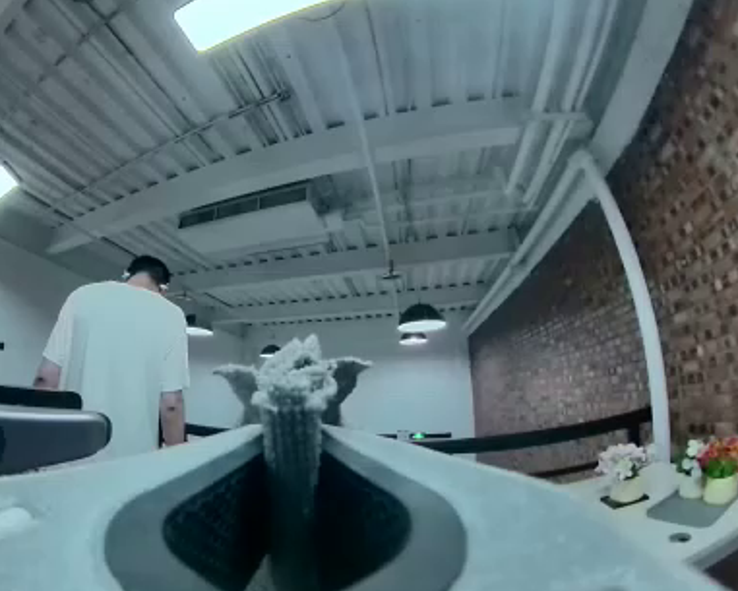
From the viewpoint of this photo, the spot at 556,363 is 2.795 m away.
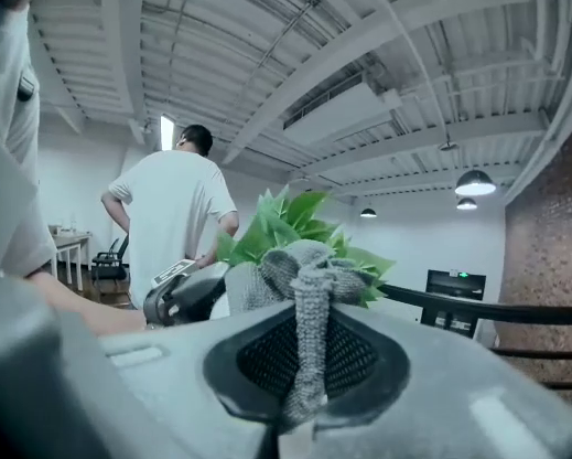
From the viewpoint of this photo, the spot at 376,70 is 1.073 m away.
